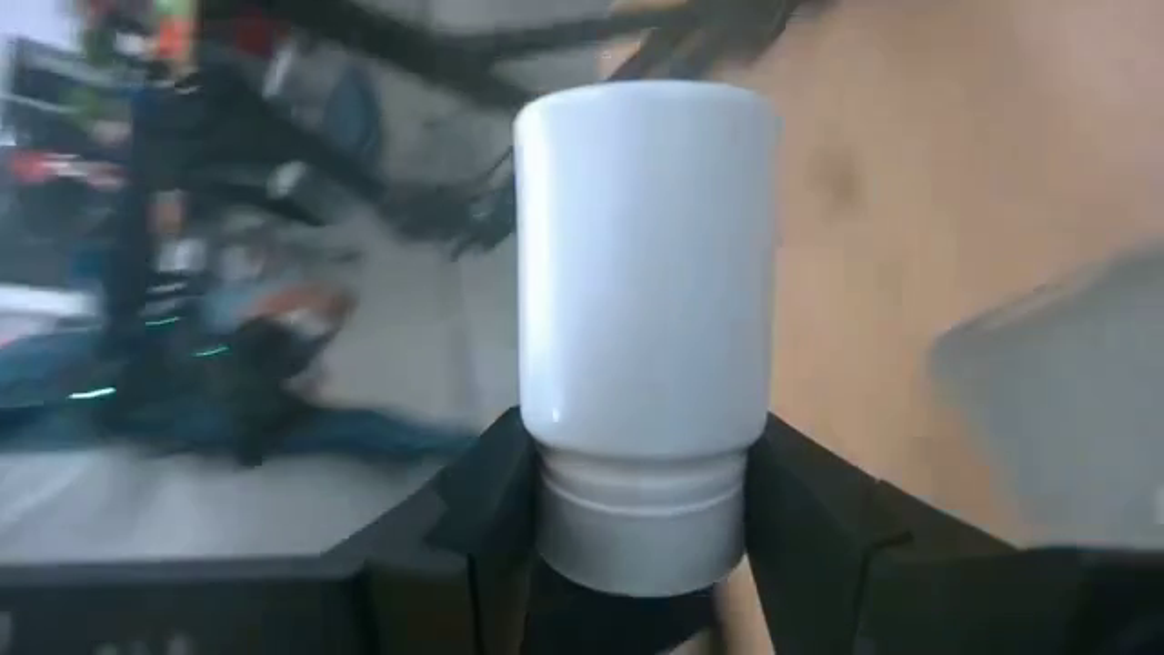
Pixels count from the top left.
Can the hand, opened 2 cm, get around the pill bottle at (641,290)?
no

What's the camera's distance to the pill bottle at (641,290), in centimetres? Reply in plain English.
7.4 cm or so.

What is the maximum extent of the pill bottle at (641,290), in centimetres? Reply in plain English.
Roughly 6.7 cm.

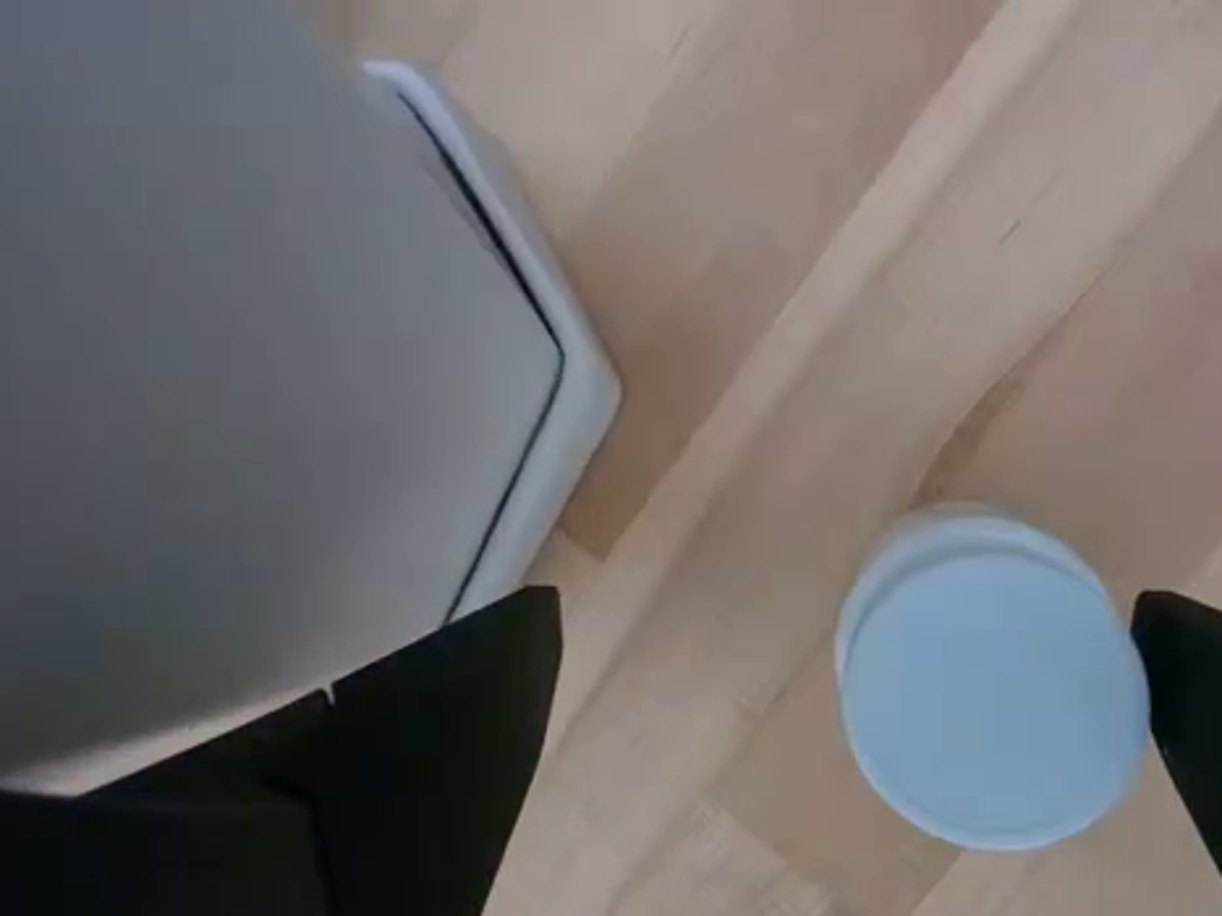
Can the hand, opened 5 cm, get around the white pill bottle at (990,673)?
yes

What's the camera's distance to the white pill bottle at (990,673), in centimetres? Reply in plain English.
10.0 cm or so.

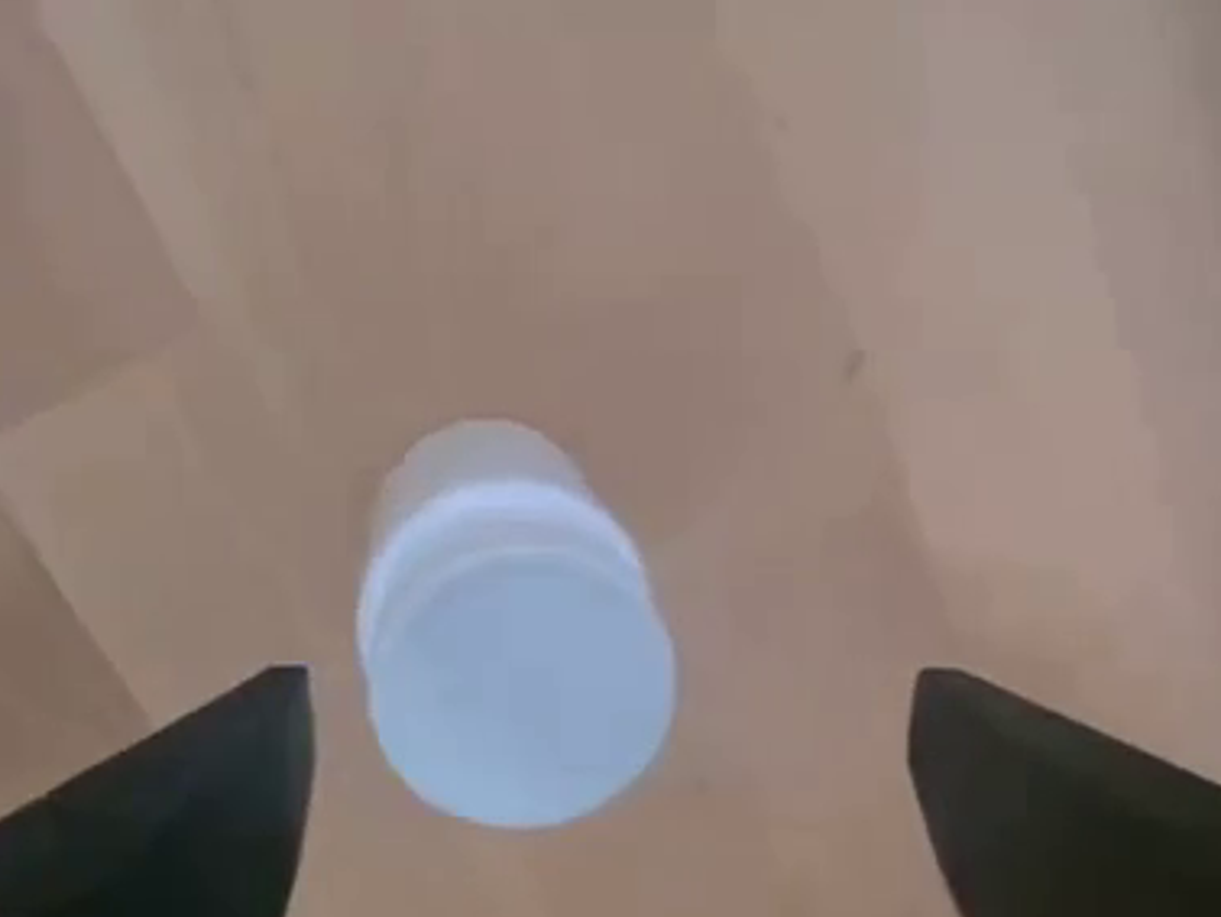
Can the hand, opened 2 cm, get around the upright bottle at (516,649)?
no

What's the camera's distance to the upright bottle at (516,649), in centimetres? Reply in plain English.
12.0 cm or so.

